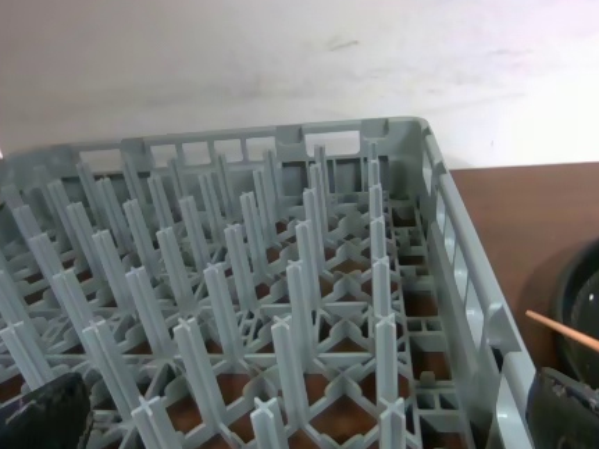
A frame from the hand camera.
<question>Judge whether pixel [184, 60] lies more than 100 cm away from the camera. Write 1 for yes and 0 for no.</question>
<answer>0</answer>
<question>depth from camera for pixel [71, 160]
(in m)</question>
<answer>0.565 m.</answer>
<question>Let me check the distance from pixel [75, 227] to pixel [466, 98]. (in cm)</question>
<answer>47.2 cm.</answer>
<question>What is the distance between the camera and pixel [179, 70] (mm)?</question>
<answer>588 mm.</answer>
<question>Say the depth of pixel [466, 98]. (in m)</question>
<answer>0.557 m.</answer>
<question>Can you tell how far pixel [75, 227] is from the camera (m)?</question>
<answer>0.461 m.</answer>
